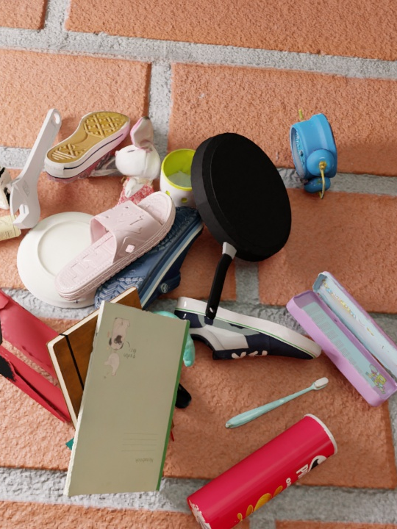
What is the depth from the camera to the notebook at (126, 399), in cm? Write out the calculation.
Edge pixels: (142, 310), (109, 493)
True size across the view ≈ 25.7 cm
Size in the image = √((142 - 109)² + (493 - 310)²) = 186 px
Focal length ≈ 670 px
Depth = focal length · true size / size in the image = 670 · 25.7 / 186 = 92.6 cm
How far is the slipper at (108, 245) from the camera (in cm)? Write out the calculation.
Edge pixels: (55, 284), (170, 197)
True size across the view ≈ 22.7 cm
Size in the image = √((170 - 55)² + (284 - 197)²) = 144 px
Depth = focal length · true size / size in the image = 670 · 22.7 / 144 = 105.6 cm
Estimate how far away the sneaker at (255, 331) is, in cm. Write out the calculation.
Edge pixels: (174, 312), (319, 354)
True size across the view ≈ 23.8 cm
Size in the image = √((319 - 174)² + (354 - 312)²) = 151 px
Depth = focal length · true size / size in the image = 670 · 23.8 / 151 = 105.6 cm
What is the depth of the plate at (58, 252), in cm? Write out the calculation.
Edge pixels: (64, 212), (64, 308)
True size across the view ≈ 16.1 cm
Size in the image = 308 - 212 = 96 px
Depth = focal length · true size / size in the image = 670 · 16.1 / 96 = 112.4 cm
